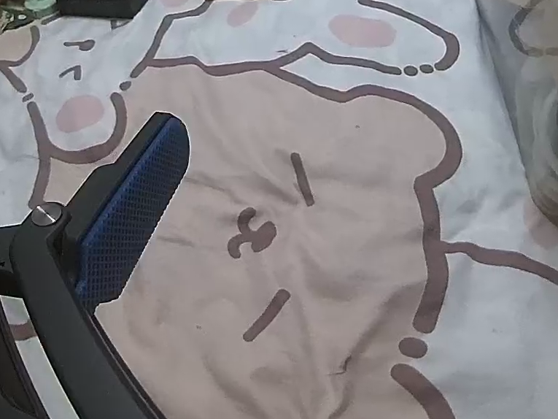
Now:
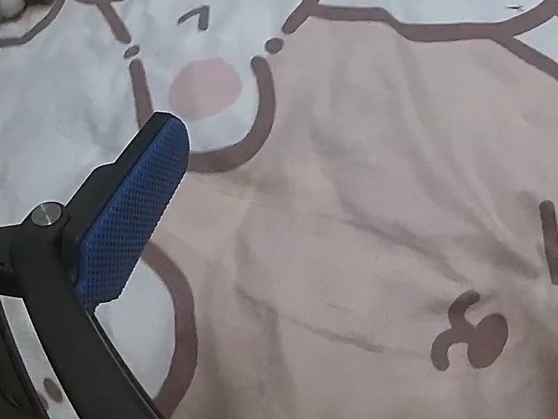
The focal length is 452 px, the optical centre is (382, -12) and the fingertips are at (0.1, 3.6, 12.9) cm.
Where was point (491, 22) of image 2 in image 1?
[265, 61]
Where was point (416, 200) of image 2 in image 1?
[215, 163]
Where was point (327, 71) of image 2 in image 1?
[158, 97]
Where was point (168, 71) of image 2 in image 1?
[54, 107]
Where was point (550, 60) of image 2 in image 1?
[303, 79]
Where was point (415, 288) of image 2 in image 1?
[214, 210]
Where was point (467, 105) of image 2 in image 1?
[246, 108]
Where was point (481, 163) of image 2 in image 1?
[255, 142]
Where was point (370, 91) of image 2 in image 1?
[185, 105]
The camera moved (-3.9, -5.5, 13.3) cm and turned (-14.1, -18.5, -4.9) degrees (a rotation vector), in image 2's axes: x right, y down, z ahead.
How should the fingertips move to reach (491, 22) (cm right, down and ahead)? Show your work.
Same point in image 1: (265, 61)
Lens distortion: small
Without the rotation = (265, 61) rotated by (14.1, 18.5, 4.9) degrees = (414, -56)
Parallax in y = -56 - 22 = -78 px
Pixels from centre = -56 - (-12) = -44 px
Depth = (focal length * move down - pixels from centre * move ahead) / parallax = (452 * (-5.5) - (-44) * 13.3) / (-78) = (-2486 - (-585.2)) / (-78) = -1900.8 / (-78) = 24.4 cm
Right of the camera = (x - centre x) * depth / focal length = (491 - 382) * 24.4 / 452 = 5.9 cm
Down from the camera = (y - centre y) * depth / focal length = (22 - (-12)) * 24.4 / 452 = 1.8 cm
Offset = (right, down, depth) - fingertips = (5.9, 1.8, 24.4) - (0.1, 3.6, 12.9) = (5.8, -1.8, 11.5) cm
Is that point where the fingertips would close? no
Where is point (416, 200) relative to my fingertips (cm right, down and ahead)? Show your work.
Same point in image 1: (215, 163)
Lens distortion: large, but it mostly cancels out here
Without the rotation = (215, 163) rotated by (14.1, 18.5, 4.9) degrees = (365, 29)
Parallax in y = 29 - 200 = -171 px
Pixels from centre = 29 - (-12) = 41 px
Depth = (focal length * move down - pixels from centre * move ahead) / parallax = (452 * (-5.5) - 41 * 13.3) / (-171) = (-2486 - 545.3) / (-171) = -3031.3 / (-171) = 17.7 cm
Right of the camera ≈ 1.4 cm
Down from the camera ≈ 9.0 cm
Offset = (right, down, depth) - fingertips = (1.4, 9.0, 17.7) - (0.1, 3.6, 12.9) = (1.3, 5.4, 4.8) cm
Is that point where the fingertips would close? no
